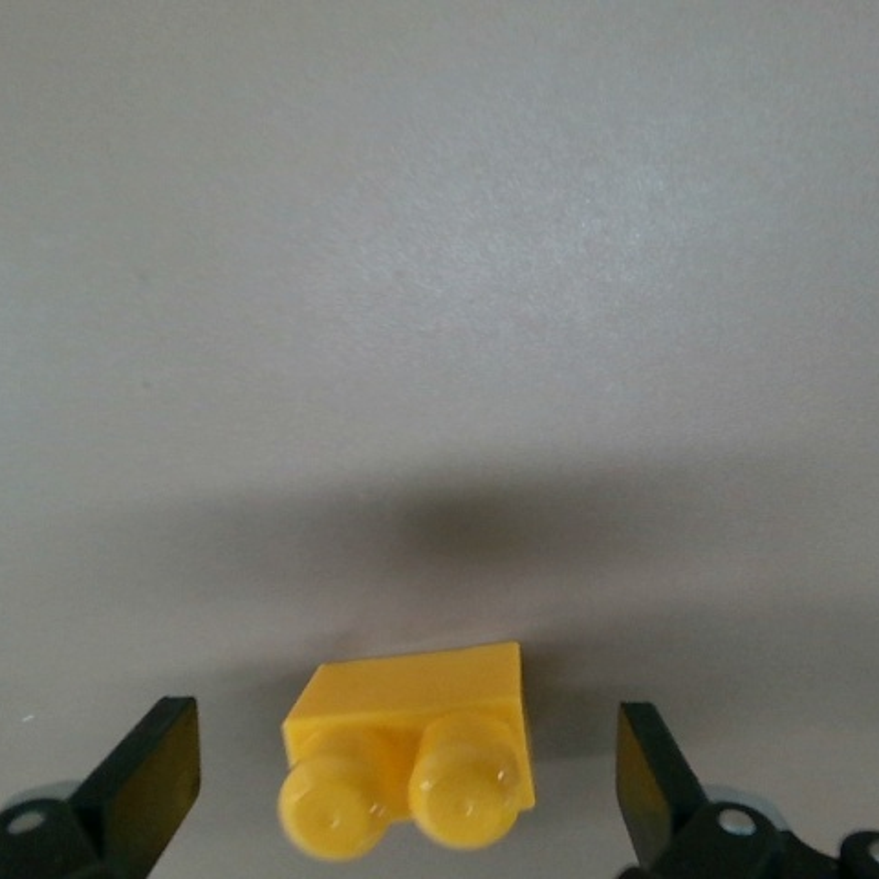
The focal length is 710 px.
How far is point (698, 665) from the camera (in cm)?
21.2
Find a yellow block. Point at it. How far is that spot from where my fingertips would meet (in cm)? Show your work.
Where the fingertips would meet: pixel (411, 715), depth ≈ 16.4 cm
Yellow block: pixel (416, 737), depth ≈ 18.0 cm
Ahead = object depth − fingertip depth = 18.0 − 16.4 = 1.6 cm
Right of the fingertips ≈ 0.0 cm
Down from the fingertips ≈ 1.1 cm
Distance = √(ahead² + right² + down²) = √(1.6² + 0.0² + 1.1²) = 1.9 cm
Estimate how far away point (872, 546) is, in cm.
20.5
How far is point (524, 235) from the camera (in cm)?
20.2
